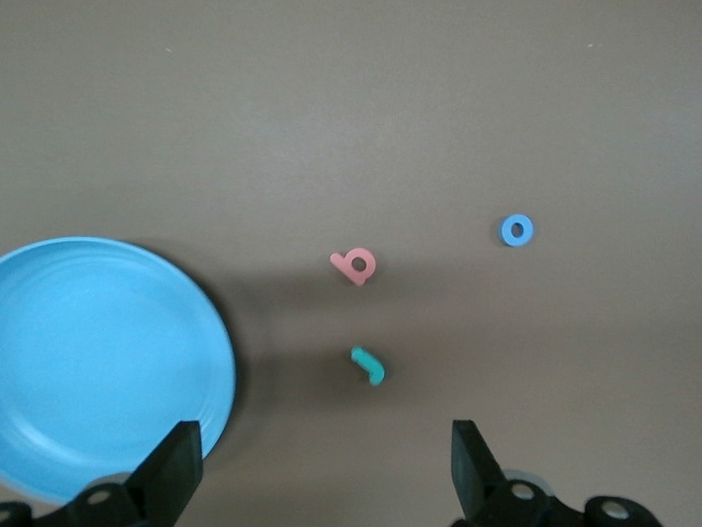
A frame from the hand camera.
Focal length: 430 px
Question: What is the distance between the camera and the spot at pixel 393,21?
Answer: The camera is 304 millimeters from the spot at pixel 393,21.

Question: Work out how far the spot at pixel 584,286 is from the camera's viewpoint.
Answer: 343 millimeters from the camera.

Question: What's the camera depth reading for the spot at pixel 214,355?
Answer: About 315 millimeters.

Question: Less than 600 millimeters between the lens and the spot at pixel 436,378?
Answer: Yes

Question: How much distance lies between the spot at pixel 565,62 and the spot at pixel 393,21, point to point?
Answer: It's about 134 millimeters.

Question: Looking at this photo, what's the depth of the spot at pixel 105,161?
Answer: 304 millimeters from the camera.

